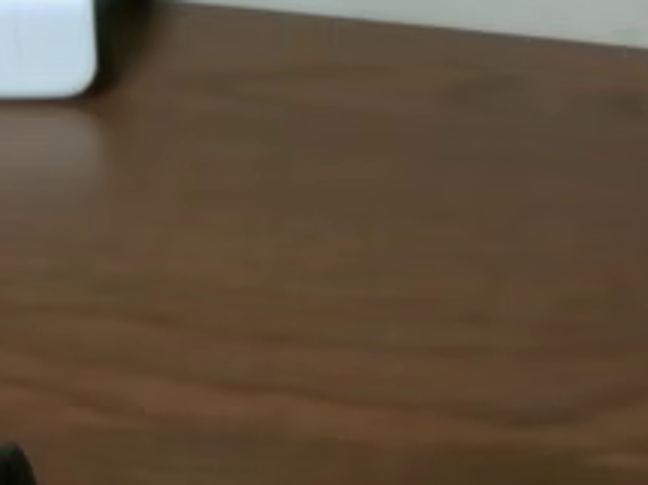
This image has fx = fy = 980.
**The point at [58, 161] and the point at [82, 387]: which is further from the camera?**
The point at [58, 161]

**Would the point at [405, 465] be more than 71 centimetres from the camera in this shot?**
No

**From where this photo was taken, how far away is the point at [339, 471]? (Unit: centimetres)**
31.2 centimetres

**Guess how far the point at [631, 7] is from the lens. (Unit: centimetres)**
58.1 centimetres

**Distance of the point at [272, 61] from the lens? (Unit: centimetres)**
55.6 centimetres

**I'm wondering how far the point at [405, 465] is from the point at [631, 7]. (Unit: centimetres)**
38.2 centimetres

